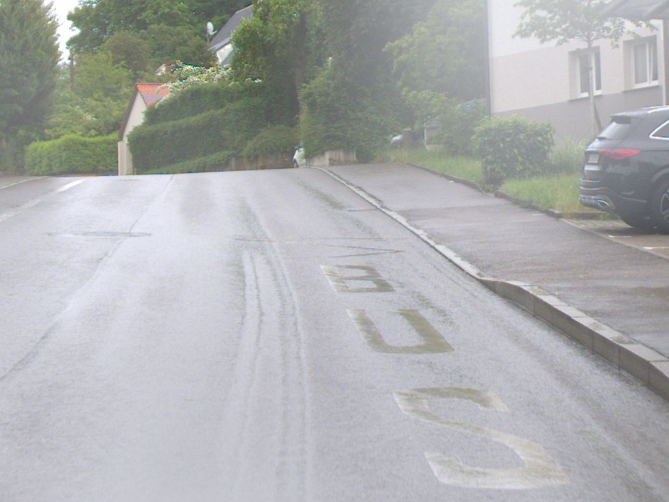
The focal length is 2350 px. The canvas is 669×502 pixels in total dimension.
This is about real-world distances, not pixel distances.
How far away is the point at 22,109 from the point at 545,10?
63.4ft

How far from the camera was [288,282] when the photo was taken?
75.8 feet

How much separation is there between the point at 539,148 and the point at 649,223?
11.9 meters

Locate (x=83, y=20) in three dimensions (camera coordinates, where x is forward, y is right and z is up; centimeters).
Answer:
(7035, -754, 687)

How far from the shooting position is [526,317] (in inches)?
744

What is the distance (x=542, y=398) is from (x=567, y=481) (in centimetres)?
319

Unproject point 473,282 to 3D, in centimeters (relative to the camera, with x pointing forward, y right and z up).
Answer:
(2337, 139, -31)

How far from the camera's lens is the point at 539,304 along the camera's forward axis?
811 inches

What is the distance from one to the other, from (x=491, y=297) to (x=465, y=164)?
29219 mm

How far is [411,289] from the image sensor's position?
22229 mm

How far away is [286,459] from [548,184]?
2640cm

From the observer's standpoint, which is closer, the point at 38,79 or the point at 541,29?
the point at 541,29

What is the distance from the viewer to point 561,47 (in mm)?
52425

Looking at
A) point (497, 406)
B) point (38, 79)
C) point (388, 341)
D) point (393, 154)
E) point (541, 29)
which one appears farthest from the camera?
point (393, 154)

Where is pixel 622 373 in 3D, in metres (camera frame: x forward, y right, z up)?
(15.10, 1.85, -0.78)

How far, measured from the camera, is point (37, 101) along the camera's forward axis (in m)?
66.4

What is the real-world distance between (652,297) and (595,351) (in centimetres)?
258

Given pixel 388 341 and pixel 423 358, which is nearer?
pixel 423 358

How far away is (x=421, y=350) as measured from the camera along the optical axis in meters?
16.4

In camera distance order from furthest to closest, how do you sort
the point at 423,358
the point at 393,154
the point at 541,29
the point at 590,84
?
the point at 393,154 > the point at 590,84 > the point at 541,29 > the point at 423,358

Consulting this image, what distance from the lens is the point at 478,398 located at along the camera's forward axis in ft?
44.8

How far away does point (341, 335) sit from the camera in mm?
17514
